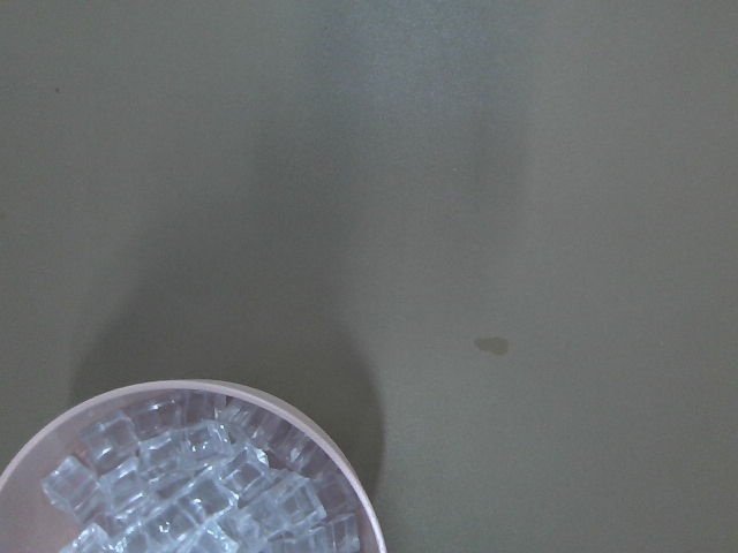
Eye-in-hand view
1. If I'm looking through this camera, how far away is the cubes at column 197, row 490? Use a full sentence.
The depth of the cubes at column 197, row 490 is 286 millimetres.
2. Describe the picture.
A round, pale pink container filled with clear, ice-like cubes sits at the lower left of a plain grey surface that has a small smudge on it.
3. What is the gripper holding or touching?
No gripper is visible, so nothing can be seen being held or touched.
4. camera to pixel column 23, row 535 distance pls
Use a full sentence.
The distance from the camera to pixel column 23, row 535 is 277 millimetres.
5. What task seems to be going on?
Unclear, possibly handling ice cubes
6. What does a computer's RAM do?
It temporarily stores the data and programs the computer is currently using.
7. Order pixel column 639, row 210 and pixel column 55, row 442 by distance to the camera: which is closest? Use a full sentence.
Measured from the camera, the closer of pixel column 639, row 210 and pixel column 55, row 442 is pixel column 55, row 442.
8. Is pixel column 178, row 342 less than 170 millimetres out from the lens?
Nope
